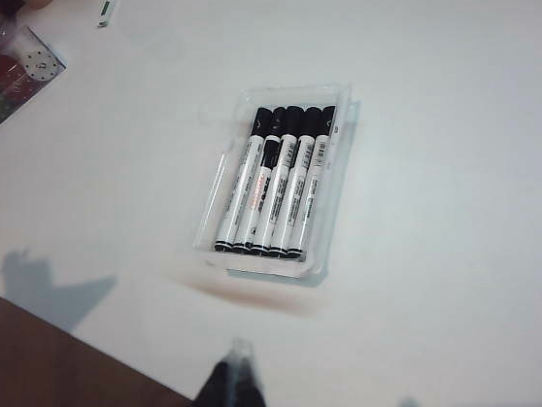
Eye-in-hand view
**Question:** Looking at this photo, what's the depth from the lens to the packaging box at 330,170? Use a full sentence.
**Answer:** Measured from the camera, the packaging box at 330,170 is 34.6 cm away.

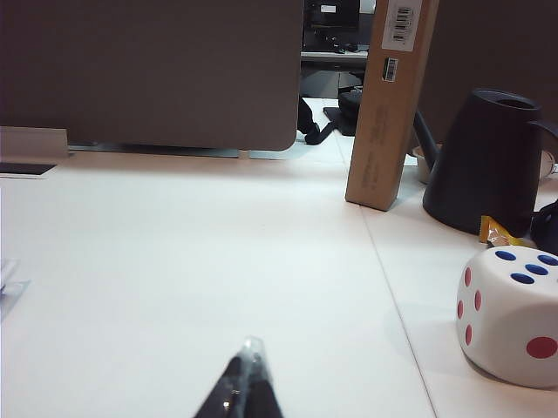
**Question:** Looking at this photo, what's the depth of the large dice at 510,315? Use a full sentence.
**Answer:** Measured from the camera, the large dice at 510,315 is 28.9 cm away.

